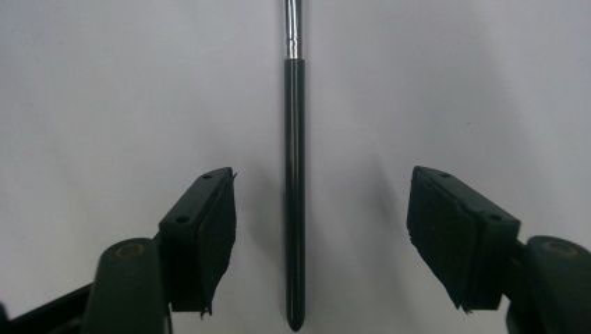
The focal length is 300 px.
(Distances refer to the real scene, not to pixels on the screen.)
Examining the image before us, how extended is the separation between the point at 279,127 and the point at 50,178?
92 mm

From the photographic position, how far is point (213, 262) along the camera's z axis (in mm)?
71

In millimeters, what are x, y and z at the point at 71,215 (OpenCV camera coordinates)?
(-89, 19, 119)

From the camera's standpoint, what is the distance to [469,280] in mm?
67

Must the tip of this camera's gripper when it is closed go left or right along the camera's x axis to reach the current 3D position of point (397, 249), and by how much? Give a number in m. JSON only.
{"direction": "right", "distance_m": 0.032}

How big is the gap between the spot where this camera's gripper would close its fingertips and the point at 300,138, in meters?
0.02

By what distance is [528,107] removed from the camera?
115mm

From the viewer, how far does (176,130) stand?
0.12 m

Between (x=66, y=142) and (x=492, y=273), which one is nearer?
(x=492, y=273)

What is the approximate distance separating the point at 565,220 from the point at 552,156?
2.6 cm

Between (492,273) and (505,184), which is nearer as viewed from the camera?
(492,273)

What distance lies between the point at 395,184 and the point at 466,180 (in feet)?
0.09

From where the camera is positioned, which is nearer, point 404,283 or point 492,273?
point 492,273

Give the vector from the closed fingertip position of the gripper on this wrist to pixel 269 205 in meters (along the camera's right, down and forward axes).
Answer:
(-0.019, 0.009, 0.006)

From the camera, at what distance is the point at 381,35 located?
113 millimetres

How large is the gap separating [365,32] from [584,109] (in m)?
0.09

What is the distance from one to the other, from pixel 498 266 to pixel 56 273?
0.501 feet

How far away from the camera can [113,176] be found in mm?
118

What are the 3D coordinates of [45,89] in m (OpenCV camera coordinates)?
(-0.096, -0.030, 0.116)

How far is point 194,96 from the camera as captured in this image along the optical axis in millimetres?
116

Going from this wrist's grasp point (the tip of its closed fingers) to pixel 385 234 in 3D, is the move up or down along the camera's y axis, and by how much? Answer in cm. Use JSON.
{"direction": "down", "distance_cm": 2.0}

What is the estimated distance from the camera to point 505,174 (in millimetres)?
117

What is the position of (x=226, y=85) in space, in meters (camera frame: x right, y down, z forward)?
(-0.026, -0.031, 0.115)

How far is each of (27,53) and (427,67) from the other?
0.498ft

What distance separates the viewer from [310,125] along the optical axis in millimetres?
116
